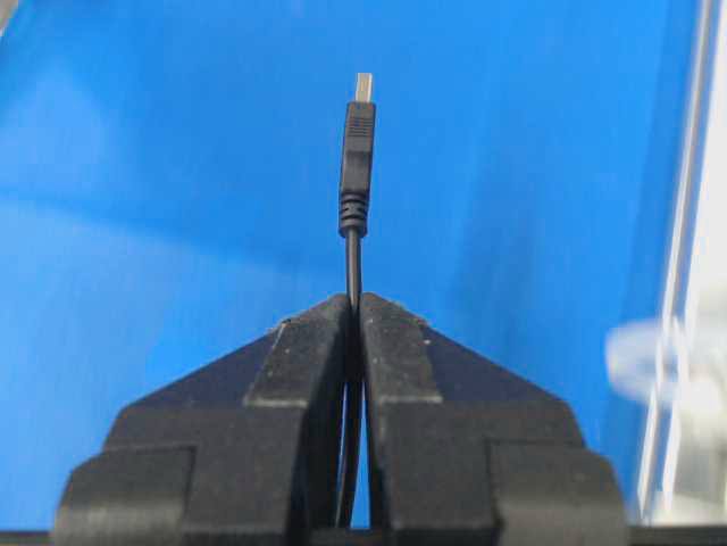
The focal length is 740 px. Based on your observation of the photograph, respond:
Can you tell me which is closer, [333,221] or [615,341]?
[615,341]

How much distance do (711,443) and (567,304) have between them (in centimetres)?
6.1

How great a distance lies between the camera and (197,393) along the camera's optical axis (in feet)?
0.282

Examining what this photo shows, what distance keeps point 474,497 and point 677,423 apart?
0.452 ft

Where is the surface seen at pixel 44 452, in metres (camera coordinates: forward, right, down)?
(0.220, -0.094, 0.050)

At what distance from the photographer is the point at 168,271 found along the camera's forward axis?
0.240 metres

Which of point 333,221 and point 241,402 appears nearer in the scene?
point 241,402

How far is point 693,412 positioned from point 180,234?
6.41 inches

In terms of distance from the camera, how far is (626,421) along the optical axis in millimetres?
214

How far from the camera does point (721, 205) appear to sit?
21.0 centimetres

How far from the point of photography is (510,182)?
0.803 feet

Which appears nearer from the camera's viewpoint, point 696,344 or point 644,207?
point 696,344

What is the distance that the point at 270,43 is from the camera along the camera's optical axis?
27.2 cm

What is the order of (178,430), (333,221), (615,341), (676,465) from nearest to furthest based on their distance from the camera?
(178,430) → (676,465) → (615,341) → (333,221)

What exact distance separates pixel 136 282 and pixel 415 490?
188 mm

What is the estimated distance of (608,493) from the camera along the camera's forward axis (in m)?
0.068

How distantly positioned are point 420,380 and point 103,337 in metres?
0.166

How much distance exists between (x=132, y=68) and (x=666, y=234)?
0.641 feet

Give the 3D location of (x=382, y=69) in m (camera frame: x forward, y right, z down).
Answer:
(0.265, 0.008, -0.077)

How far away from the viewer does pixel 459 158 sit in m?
0.249

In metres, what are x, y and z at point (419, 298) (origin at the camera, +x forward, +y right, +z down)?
(0.231, 0.019, 0.005)

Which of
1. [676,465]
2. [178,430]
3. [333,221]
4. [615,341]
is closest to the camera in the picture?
[178,430]

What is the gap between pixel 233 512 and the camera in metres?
0.065
